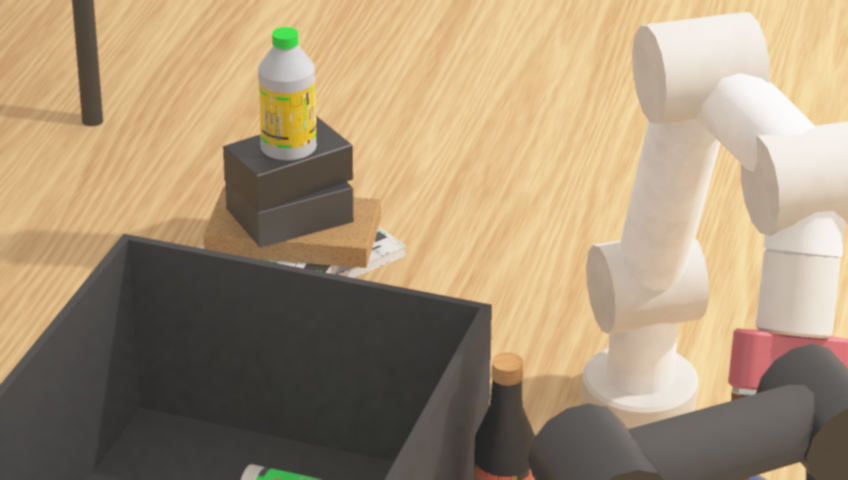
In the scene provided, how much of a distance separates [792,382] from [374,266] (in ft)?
3.323

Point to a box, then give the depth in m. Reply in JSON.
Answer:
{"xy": [287, 176], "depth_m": 2.722}

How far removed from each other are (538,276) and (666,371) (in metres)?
0.302

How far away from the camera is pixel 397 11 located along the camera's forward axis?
11.049ft

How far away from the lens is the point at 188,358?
8.284 feet

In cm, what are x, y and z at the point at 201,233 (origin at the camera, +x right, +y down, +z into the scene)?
(-26.8, -0.8, 288.2)

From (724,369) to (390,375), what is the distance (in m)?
0.422

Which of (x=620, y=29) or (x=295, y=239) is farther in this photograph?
(x=620, y=29)

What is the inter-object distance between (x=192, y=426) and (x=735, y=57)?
730mm

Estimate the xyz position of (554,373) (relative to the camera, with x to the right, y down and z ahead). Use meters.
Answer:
(0.145, 0.148, 2.646)

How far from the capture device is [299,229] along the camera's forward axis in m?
2.762

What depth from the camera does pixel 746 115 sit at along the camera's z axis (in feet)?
7.292

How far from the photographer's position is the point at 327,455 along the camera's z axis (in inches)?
99.06

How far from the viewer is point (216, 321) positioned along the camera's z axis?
2.486 metres

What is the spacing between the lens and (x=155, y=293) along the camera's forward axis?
249.2cm

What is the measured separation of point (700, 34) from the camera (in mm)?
2234

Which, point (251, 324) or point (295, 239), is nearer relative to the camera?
point (251, 324)

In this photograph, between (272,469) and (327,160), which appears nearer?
(272,469)
